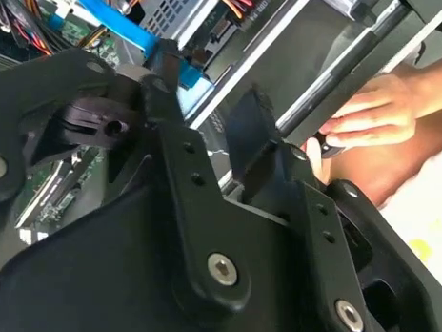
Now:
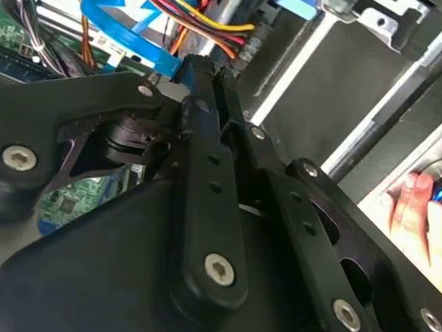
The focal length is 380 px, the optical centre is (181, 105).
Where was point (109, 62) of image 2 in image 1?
[56, 12]
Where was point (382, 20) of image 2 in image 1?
out of view
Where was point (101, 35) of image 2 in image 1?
out of view
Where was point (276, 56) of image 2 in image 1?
[266, 17]
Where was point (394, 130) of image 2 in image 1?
[346, 80]
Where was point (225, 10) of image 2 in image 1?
out of view
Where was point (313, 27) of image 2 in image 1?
out of view
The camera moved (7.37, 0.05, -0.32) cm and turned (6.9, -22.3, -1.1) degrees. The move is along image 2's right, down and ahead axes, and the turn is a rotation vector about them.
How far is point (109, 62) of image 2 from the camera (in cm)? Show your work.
In image 1: (56, 12)
Lens distortion: small
With the camera's turn undone = (56, 12) rotated by (-6.9, 22.3, 1.1) degrees = (211, 62)
Disparity in x = 211 - 109 = 102 px
Pixels from centre = 211 - 181 = 30 px
Depth = (focal length · move right - pixels from centre · move ahead) / disparity = (380 · 7.37 - 30 · (-0.32)) / 102 = (2800.6 - (-9.6)) / 102 = 2810.2 / 102 = 27.6 cm
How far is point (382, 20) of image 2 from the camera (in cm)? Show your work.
In image 1: out of view, so can't triangulate
Depth by eye ≈ 15.6 cm
